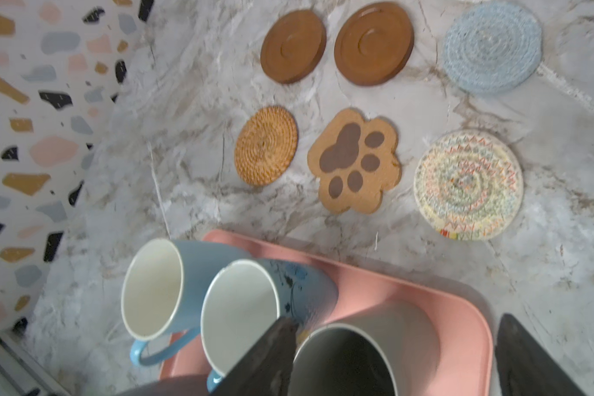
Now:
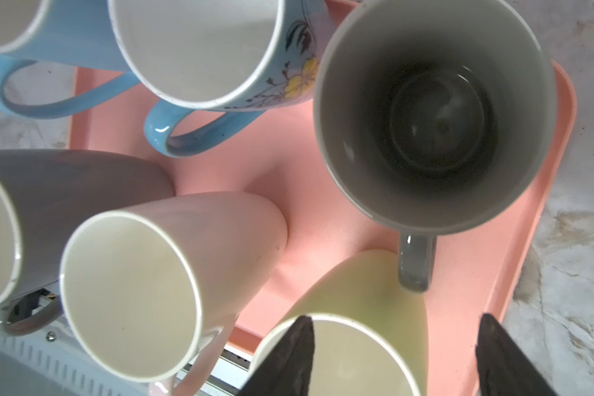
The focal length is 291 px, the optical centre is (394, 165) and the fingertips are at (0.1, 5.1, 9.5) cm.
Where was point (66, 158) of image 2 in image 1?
[159, 388]
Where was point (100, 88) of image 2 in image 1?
[183, 337]
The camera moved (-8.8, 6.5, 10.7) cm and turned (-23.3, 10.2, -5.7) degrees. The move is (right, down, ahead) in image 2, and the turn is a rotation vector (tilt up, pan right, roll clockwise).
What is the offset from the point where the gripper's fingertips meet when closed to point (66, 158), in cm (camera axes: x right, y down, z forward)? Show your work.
Same point in image 1: (159, 388)
Lens distortion: small, but non-square pixels can throw off triangulation
Estimated depth ≈ 18.7 cm
Right of the camera = (x - centre x) * depth / focal length = (66 - 394) * 18.7 / 291 = -21.1 cm
Down from the camera = (y - centre y) * depth / focal length = (158 - 165) * 18.7 / 291 = -0.4 cm
Offset = (right, down, depth) - fingertips = (-21.1, -0.4, 18.7) - (0.1, 5.1, 9.5) = (-21.2, -5.5, 9.2) cm
Would closing now pinch that exact spot? no
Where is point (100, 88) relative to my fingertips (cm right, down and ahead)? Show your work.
Same point in image 1: (183, 337)
Lens distortion: small, but non-square pixels can throw off triangulation
Estimated depth ≈ 19.7 cm
Right of the camera ≈ -20.0 cm
Down from the camera ≈ -4.8 cm
Offset = (right, down, depth) - fingertips = (-20.0, -4.8, 19.7) - (0.1, 5.1, 9.5) = (-20.1, -9.9, 10.2) cm
Would closing now pinch that exact spot? no
